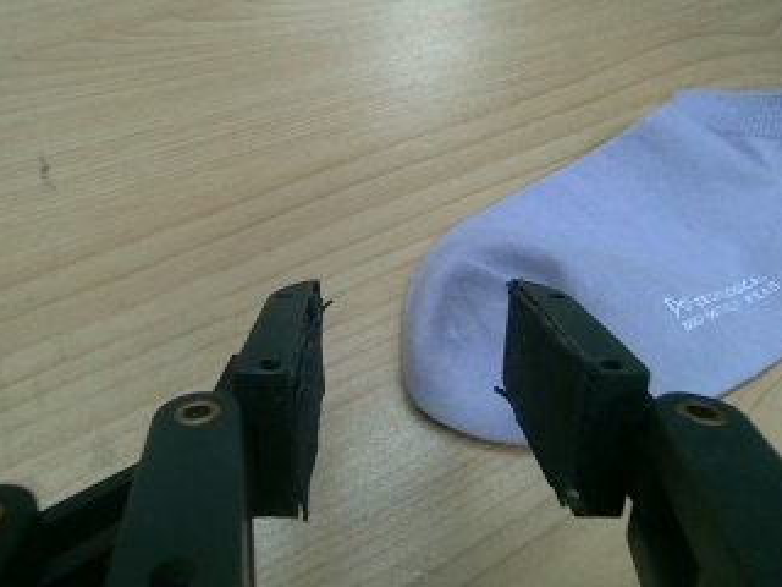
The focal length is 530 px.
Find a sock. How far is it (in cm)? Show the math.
Pixel: (702, 228)
Endpoints: (592, 153), (731, 387)
Apparent size = √((731 − 592)² + (387 − 153)²) = 272 px
True size ≈ 8.3 cm
Distance from the camera = focal length × true size ÷ apparent size = 530 × 8.3 ÷ 272 = 16.2 cm
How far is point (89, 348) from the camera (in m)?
0.143
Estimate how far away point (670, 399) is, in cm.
6.9
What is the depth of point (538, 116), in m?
0.192
